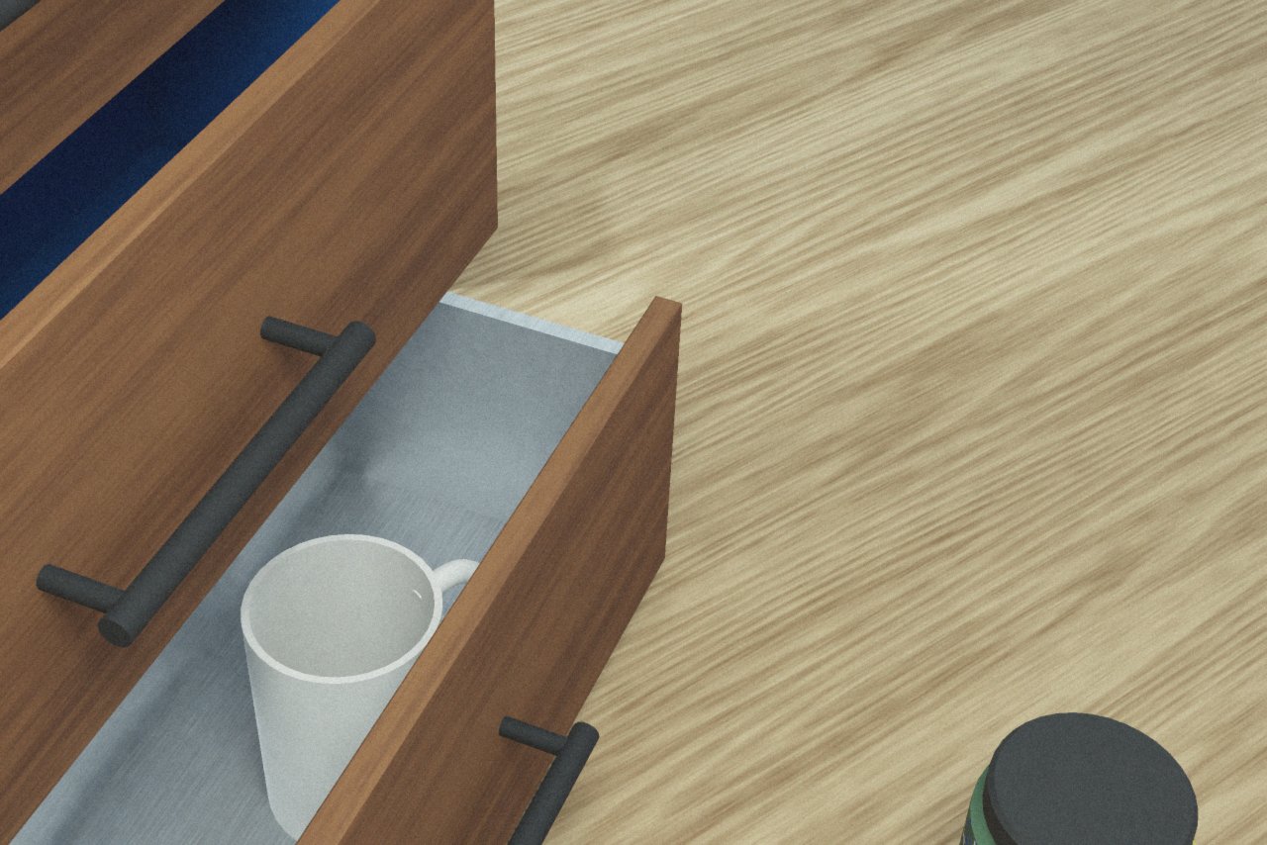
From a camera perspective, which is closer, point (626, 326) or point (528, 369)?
point (528, 369)

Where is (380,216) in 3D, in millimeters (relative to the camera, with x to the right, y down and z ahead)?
(-92, -75, 688)

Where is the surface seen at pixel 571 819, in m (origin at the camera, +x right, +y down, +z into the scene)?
(-0.026, 0.166, 0.792)

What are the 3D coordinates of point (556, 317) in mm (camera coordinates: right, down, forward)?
(-42, -58, 1036)

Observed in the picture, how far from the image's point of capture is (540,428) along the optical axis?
2.804 feet

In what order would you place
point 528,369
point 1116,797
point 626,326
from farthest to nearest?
point 626,326
point 528,369
point 1116,797

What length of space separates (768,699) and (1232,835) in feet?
0.67

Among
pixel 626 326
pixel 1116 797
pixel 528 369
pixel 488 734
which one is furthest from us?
pixel 626 326

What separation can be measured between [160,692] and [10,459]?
0.32 meters

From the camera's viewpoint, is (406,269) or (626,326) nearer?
(406,269)

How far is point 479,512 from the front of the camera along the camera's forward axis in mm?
908

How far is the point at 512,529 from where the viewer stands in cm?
68.7

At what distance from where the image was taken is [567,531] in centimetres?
72.6

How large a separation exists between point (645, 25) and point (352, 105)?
652mm

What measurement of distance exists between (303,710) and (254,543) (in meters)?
0.16

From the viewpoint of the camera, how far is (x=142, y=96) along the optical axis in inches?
32.16

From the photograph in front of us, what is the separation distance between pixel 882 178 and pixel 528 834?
0.58 meters

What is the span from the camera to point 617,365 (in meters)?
0.76

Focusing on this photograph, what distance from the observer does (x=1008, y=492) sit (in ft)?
3.11

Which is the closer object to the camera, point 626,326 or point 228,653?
point 228,653

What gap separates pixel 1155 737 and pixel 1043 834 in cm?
22.0

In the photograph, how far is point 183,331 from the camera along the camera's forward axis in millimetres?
578

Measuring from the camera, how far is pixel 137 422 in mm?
567
